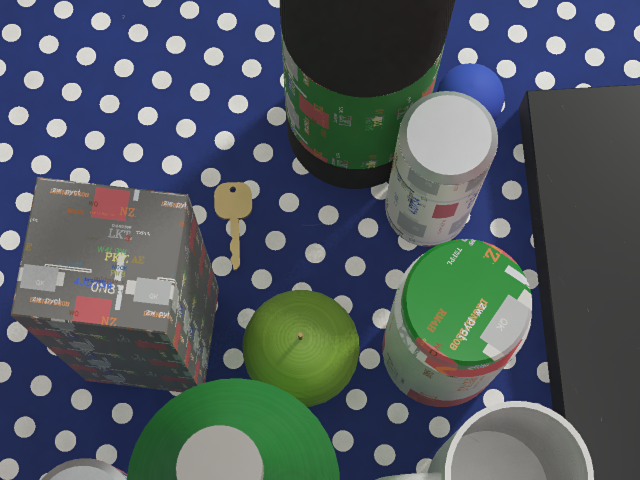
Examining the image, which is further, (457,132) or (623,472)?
(623,472)

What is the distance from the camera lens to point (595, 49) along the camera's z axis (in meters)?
0.807

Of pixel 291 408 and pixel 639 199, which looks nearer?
pixel 291 408

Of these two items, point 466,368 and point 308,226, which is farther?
point 308,226

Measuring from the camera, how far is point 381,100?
25.09 inches

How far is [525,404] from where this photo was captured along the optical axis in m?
0.631

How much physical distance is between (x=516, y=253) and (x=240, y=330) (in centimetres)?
18.0

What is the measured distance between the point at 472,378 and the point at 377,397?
123mm

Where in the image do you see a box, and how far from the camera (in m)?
(118,284), 0.562 m

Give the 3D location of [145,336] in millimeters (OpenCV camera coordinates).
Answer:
(-81, 45, 570)

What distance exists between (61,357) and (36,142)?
181mm

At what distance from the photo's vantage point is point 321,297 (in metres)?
0.711

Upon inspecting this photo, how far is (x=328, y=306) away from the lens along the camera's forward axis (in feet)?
2.314

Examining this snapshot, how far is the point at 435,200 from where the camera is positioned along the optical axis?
67.4 cm

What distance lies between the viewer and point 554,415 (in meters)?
0.630

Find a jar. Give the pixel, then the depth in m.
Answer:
(456, 322), 0.615 m

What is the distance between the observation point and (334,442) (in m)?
0.738

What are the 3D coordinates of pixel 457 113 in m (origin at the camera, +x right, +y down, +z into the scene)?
(0.073, -0.067, 0.651)

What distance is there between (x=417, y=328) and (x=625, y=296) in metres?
0.178
